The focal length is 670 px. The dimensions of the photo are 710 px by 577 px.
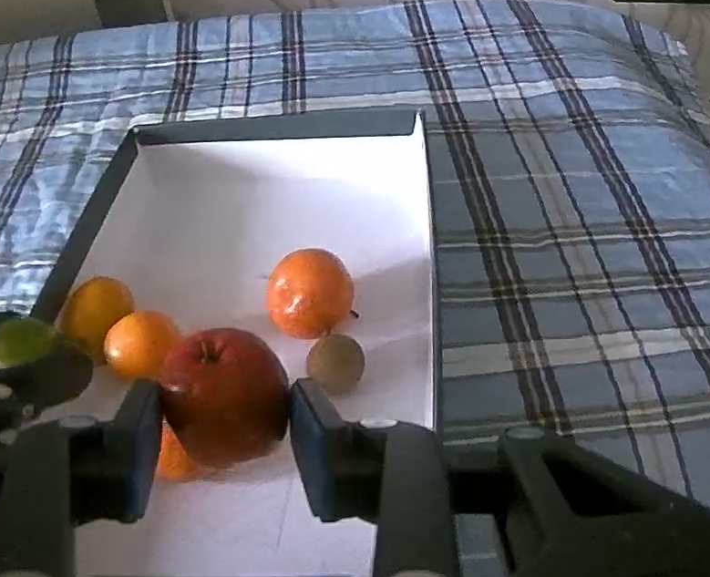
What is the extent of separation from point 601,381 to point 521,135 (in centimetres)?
18.7

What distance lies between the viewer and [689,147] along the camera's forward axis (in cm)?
39.2

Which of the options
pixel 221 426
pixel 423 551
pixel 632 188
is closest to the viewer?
pixel 423 551

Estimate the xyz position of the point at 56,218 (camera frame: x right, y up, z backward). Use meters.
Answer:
(-0.181, 0.042, -0.383)

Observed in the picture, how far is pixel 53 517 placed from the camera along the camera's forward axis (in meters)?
0.067

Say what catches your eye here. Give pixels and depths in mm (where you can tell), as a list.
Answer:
- green fruit (22, 341): 217 mm
- white tray (419, 254)
- red apple (225, 396): 135 mm
- brown fruit (336, 362): 271 mm

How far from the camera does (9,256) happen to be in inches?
14.36

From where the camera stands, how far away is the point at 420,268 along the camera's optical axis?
0.329 m

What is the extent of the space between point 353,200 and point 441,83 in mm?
144

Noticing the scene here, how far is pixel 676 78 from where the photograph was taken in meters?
0.491

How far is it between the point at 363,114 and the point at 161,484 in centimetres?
22.3

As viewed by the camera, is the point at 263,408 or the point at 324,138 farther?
the point at 324,138

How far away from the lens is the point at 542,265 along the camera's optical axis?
1.094 ft

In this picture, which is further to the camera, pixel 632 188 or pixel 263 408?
pixel 632 188

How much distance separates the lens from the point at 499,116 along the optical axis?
425mm

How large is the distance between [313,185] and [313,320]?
0.116 m

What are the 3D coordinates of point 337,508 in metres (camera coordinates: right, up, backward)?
(-0.002, -0.033, -0.100)

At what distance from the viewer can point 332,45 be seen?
1.631ft
